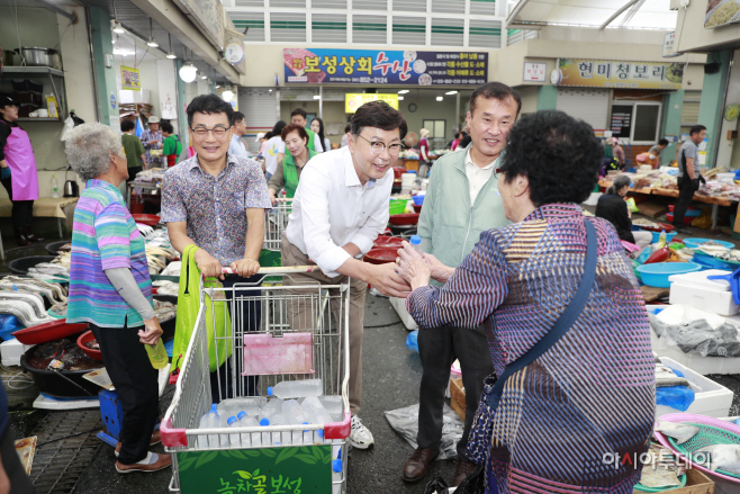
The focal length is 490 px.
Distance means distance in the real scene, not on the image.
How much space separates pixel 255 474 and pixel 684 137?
1522 centimetres

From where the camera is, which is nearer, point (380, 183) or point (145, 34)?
point (380, 183)

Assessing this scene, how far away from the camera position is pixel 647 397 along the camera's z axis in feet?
4.44

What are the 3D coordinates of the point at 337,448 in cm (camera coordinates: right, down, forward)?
(-12, 72, 175)

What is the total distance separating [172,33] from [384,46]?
45.3 feet

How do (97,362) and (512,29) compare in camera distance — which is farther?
(512,29)

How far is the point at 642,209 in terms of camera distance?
1197 centimetres

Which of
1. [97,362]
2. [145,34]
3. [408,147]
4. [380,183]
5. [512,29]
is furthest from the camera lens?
[512,29]

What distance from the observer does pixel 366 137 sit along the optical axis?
94.6 inches

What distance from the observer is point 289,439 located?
166cm

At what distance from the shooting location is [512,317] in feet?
4.51

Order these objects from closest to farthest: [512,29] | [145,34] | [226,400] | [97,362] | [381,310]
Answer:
[226,400] → [97,362] → [381,310] → [145,34] → [512,29]

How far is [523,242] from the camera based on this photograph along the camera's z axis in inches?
52.0

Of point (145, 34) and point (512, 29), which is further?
point (512, 29)

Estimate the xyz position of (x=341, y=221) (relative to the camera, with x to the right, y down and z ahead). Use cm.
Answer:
(-16, -14, 264)

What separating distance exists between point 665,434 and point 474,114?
193 cm

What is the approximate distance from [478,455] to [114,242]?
1.83m

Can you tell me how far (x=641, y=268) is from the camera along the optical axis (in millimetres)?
5562

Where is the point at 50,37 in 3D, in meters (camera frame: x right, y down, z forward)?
(-5.06, -3.31, 7.66)

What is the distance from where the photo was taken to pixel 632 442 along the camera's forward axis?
4.44 feet

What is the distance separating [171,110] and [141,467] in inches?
481

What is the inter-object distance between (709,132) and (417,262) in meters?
14.2

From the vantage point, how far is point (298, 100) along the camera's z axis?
2208 cm
